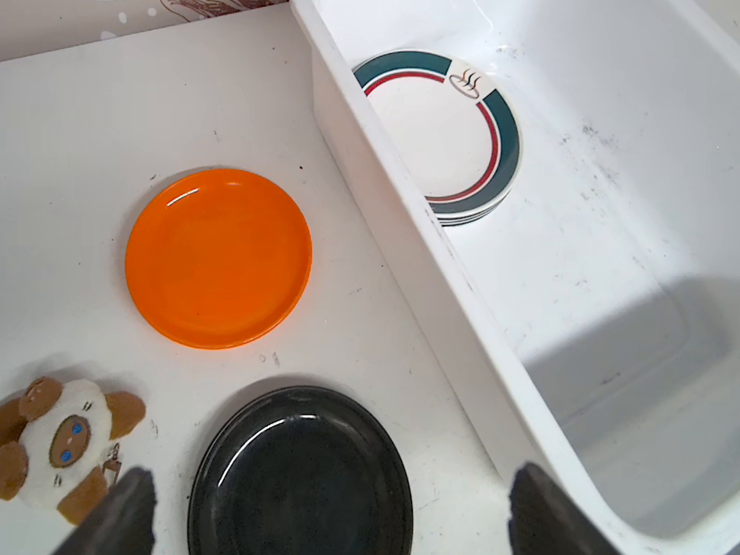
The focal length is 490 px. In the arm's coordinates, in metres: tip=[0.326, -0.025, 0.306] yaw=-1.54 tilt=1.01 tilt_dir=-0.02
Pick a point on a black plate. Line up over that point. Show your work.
Black plate: pixel (299, 518)
Going straight down, the gripper lands at: (294, 515)
Gap right in the picture: about 0.004 m
Gap up in the picture: about -0.002 m
Picture right, in the arm's axes = (cos(yaw), sin(yaw)) = (cos(-1.54), sin(-1.54)) = (0.031, -1.000)
Picture up, in the arm's axes = (-sin(yaw), cos(yaw)) = (1.000, 0.031)
Move = gap right * picture right + gap up * picture up = 0.004 * (0.031, -1.000) + (-0.002) * (1.000, 0.031) = (-0.002, -0.004) m
Target = tip + move = (0.326, -0.025) + (-0.002, -0.004) = (0.324, -0.029) m
Length of the move = sqrt((-0.002)^2 + (-0.004)^2) = 0.004 m
Lined up already (within 0.02 m)? 0.004 < 0.02, so yes
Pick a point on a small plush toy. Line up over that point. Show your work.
Small plush toy: pixel (57, 450)
Going straight down, the gripper lands at: (294, 515)
Gap right in the picture: about -0.156 m
Gap up in the picture: about 0.035 m
Picture right, in the arm's axes = (cos(yaw), sin(yaw)) = (cos(-1.54), sin(-1.54)) = (0.031, -1.000)
Picture up, in the arm's axes = (-sin(yaw), cos(yaw)) = (1.000, 0.031)
Move = gap right * picture right + gap up * picture up = -0.156 * (0.031, -1.000) + 0.035 * (1.000, 0.031) = (0.030, 0.157) m
Target = tip + move = (0.326, -0.025) + (0.030, 0.157) = (0.356, 0.132) m
Length of the move = sqrt(0.030^2 + 0.157^2) = 0.160 m
Lined up already (within 0.02 m)? 0.160 >= 0.02, so no
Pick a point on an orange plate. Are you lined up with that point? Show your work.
Orange plate: pixel (218, 257)
Going straight down, the gripper lands at: (294, 515)
Gap right in the picture: about -0.070 m
Gap up in the picture: about 0.177 m
Picture right, in the arm's axes = (cos(yaw), sin(yaw)) = (cos(-1.54), sin(-1.54)) = (0.031, -1.000)
Picture up, in the arm's axes = (-sin(yaw), cos(yaw)) = (1.000, 0.031)
Move = gap right * picture right + gap up * picture up = -0.070 * (0.031, -1.000) + 0.177 * (1.000, 0.031) = (0.175, 0.075) m
Target = tip + move = (0.326, -0.025) + (0.175, 0.075) = (0.501, 0.050) m
Length of the move = sqrt(0.175^2 + 0.075^2) = 0.190 m
Lined up (within 0.02 m)? 0.190 >= 0.02, so no
